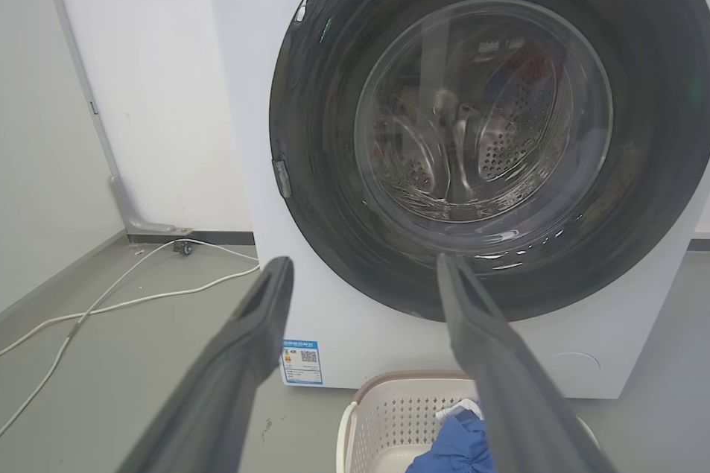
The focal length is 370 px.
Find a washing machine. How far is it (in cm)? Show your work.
Pixel: (476, 119)
Edges: (246, 190), (708, 190)
Size in pixels = 708 - 246 = 462 px
Actual size ~ 60.2 cm
Distance from the camera = focal length * actual size / size in pixels = 370 * 60.2 / 462 = 48.2 cm
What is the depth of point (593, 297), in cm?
53.9
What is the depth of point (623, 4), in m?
0.343
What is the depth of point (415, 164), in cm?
50.9
